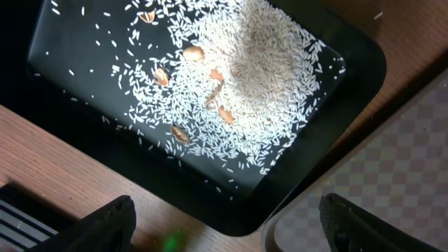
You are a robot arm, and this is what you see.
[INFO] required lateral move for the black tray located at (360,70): Right
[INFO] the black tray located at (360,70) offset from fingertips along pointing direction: 10.3 centimeters
